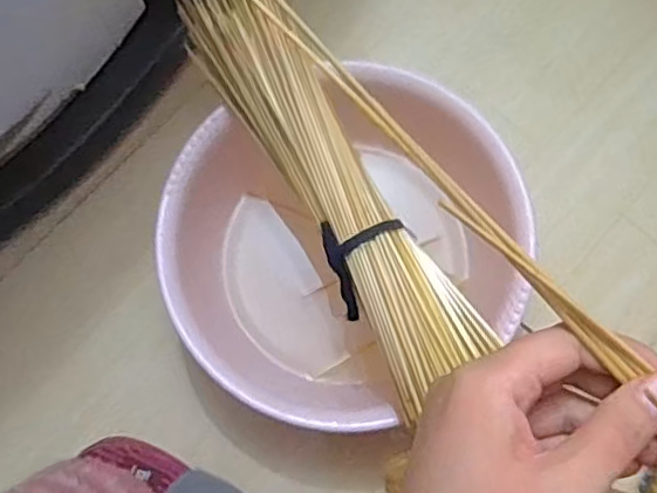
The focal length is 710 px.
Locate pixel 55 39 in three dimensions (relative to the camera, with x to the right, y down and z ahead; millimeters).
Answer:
(-269, -204, 713)

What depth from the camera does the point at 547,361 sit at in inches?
10.49

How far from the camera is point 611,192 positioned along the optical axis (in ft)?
2.663

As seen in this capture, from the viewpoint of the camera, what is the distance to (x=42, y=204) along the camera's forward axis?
800mm

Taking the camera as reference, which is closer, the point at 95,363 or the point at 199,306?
the point at 199,306

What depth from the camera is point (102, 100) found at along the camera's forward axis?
0.797 meters

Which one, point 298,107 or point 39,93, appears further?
point 39,93

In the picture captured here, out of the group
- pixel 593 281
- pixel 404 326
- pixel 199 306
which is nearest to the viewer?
pixel 404 326

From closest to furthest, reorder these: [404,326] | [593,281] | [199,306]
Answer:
[404,326] → [199,306] → [593,281]

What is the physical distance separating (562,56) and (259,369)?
50.9cm

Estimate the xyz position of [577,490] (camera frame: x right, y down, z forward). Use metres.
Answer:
(0.086, 0.084, 0.239)

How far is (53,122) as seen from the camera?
0.779m

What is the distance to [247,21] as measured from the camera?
653 mm

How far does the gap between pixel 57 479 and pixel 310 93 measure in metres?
0.383

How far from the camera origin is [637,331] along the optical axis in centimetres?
77.1

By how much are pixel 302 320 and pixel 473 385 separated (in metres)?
0.548

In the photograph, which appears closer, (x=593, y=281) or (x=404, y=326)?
(x=404, y=326)

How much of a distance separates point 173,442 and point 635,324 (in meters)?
0.520

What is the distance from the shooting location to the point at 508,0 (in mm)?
852

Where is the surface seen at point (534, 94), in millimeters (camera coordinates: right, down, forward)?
(244, -180, 837)

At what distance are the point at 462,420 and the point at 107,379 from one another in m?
0.614

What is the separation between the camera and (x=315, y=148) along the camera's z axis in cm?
63.9

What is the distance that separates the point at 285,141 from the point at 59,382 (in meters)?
0.386
